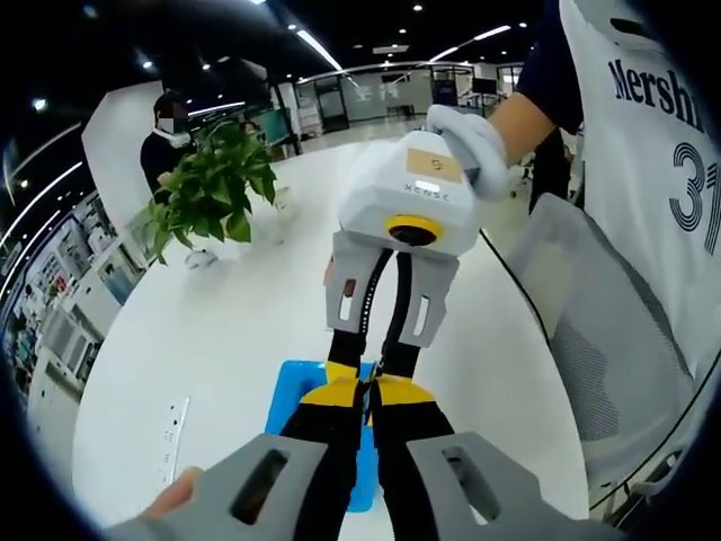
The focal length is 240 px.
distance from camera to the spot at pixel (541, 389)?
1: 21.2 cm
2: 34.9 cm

1

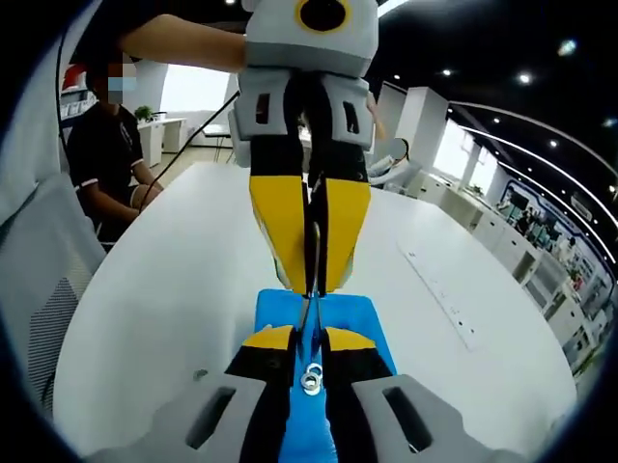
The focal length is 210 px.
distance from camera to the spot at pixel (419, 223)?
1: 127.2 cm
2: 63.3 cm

2

